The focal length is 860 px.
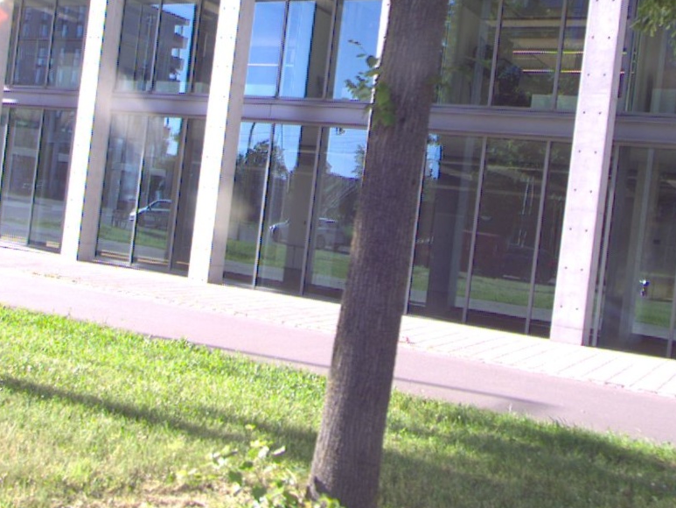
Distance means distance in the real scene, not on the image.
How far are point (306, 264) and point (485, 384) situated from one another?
9.27 metres

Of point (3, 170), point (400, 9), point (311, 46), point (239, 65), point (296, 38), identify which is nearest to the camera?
point (400, 9)

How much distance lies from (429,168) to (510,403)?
18.7 feet

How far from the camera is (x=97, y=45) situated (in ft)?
62.8

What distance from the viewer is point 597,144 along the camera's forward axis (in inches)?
539

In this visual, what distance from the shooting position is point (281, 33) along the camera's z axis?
1900cm

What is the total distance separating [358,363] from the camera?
10.2 m

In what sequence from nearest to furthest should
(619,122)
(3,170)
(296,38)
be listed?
(619,122) < (296,38) < (3,170)

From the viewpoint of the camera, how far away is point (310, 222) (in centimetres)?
1851

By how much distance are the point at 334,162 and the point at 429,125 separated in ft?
49.9

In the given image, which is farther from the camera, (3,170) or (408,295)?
(3,170)

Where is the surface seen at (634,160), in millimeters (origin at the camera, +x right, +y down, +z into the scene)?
(5744, -1750, 16812)

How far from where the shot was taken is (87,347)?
29.4 feet

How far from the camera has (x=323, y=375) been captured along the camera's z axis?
9.22 meters

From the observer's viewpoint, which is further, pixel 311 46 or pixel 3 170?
pixel 3 170

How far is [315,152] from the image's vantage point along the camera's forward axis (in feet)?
67.1

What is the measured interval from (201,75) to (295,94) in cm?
403

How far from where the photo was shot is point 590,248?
1371 centimetres

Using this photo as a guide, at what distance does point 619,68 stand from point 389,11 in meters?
11.4

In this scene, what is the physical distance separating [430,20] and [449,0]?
0.12 meters

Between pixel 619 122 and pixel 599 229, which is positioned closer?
pixel 599 229

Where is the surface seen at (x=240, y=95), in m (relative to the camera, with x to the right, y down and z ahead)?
(-2.01, -3.12, 17.59)

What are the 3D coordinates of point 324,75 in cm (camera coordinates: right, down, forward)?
(-32, -406, 2034)
